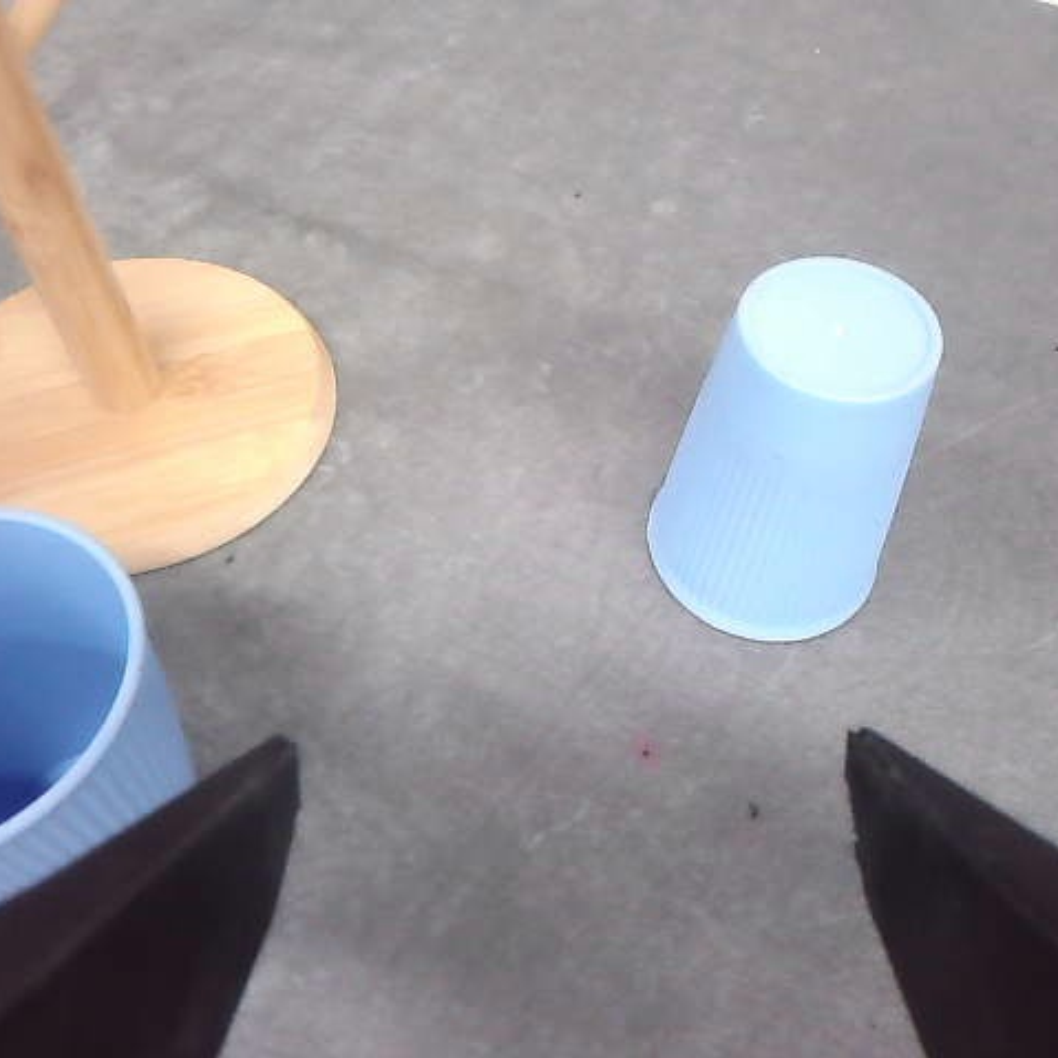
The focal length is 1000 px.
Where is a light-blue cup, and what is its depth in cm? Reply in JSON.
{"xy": [778, 498], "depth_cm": 29.0}
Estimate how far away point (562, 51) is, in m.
0.535
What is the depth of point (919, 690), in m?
0.334
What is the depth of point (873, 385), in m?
0.265
